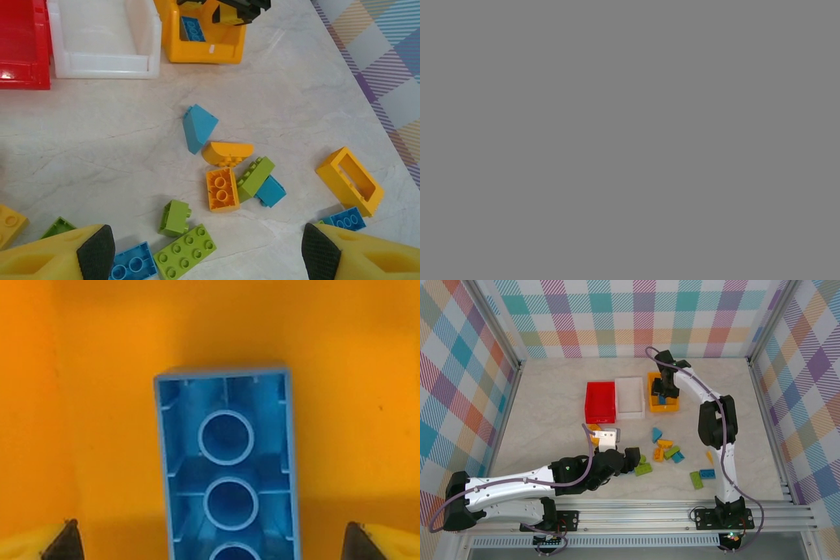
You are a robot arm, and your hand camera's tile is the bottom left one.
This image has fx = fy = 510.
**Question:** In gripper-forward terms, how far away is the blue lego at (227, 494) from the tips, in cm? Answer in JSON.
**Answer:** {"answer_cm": 2.9}

